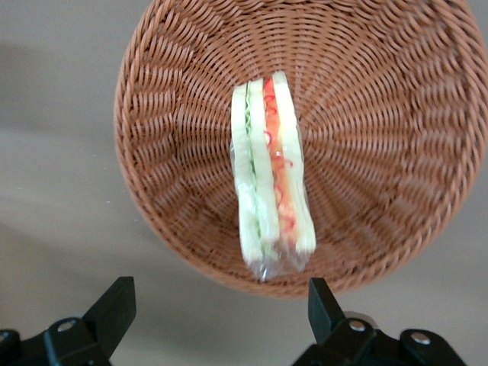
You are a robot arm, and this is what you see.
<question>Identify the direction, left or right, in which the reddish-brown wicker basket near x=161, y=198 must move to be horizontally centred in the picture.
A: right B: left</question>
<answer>A</answer>
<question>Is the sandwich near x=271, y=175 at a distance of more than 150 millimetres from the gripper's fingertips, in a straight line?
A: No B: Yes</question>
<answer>A</answer>
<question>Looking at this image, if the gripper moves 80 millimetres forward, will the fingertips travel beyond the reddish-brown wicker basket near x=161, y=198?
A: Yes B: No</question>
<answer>B</answer>
